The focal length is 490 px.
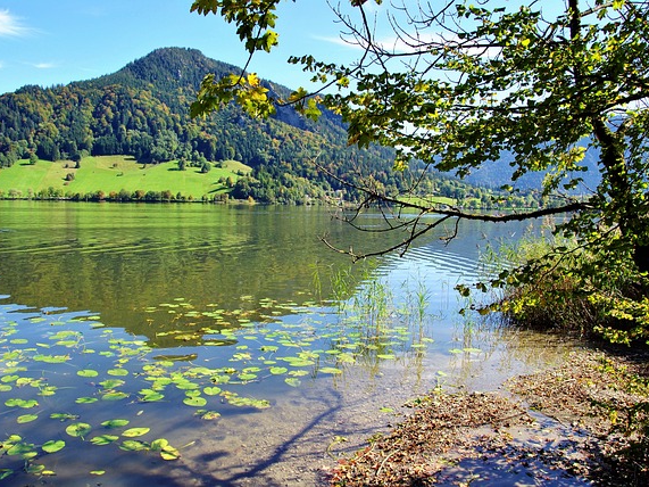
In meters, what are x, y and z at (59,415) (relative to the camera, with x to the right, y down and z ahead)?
(-4.54, 2.95, 8.20)

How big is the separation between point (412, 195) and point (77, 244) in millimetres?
37249

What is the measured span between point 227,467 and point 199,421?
5.10ft

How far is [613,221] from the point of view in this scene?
4092 mm

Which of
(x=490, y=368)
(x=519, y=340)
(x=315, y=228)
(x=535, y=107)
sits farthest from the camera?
(x=315, y=228)

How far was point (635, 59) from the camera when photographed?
4268 millimetres

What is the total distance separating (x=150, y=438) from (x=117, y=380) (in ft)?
9.32

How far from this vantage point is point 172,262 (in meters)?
29.1

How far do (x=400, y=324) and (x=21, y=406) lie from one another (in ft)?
34.7

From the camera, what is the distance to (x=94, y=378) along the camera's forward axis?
396 inches

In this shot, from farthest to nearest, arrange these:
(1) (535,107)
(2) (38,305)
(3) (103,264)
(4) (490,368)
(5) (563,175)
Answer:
(3) (103,264) → (2) (38,305) → (4) (490,368) → (5) (563,175) → (1) (535,107)

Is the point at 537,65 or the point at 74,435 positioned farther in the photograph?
the point at 74,435

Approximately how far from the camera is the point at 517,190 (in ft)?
18.4

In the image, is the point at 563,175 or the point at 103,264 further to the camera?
the point at 103,264

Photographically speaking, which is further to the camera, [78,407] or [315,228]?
[315,228]

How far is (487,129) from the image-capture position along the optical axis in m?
4.63

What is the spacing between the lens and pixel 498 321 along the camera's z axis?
1616 cm

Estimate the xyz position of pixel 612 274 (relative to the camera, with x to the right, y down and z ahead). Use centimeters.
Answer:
(273, 30, 468)

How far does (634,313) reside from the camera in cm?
681

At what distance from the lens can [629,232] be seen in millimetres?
3913

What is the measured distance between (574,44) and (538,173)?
2505 mm

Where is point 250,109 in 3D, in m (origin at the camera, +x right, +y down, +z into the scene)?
(-0.70, -1.27, 4.59)

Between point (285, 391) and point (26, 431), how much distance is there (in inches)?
176
